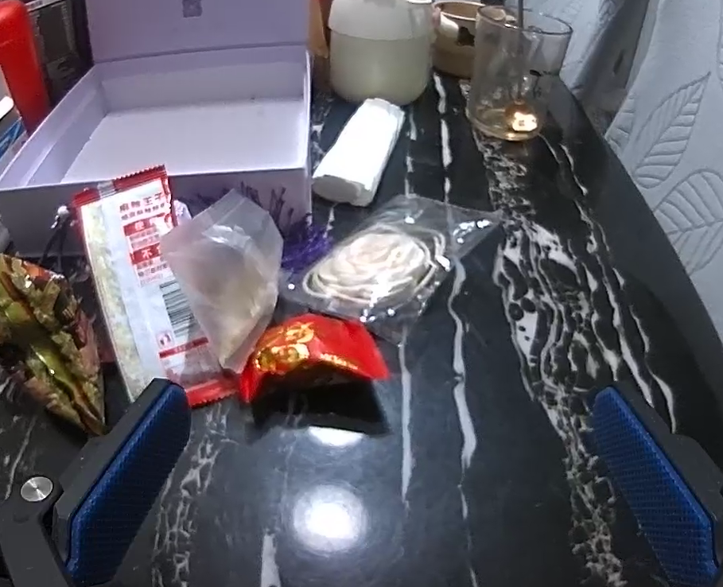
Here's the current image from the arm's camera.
> What distance separates pixel (x=597, y=474) from the camera?
Approximately 8.2 inches
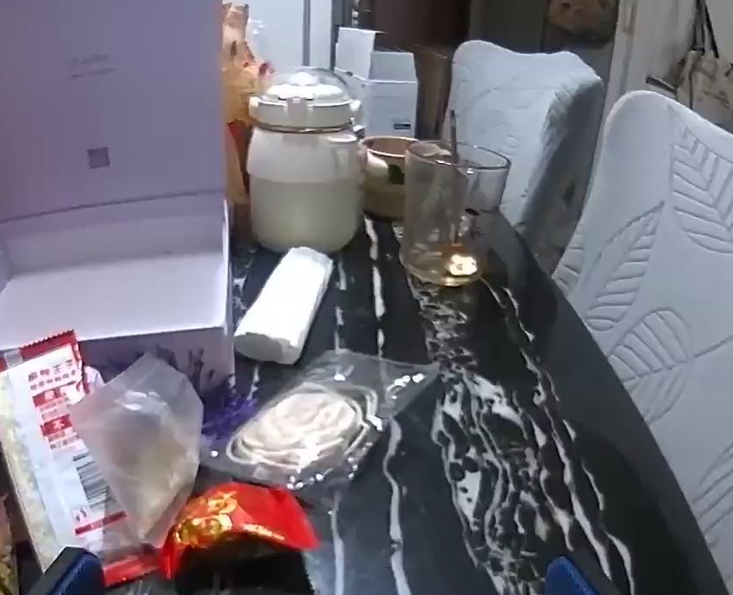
> What distance separates pixel (x=523, y=179) from the camera?
Approximately 25.1 inches
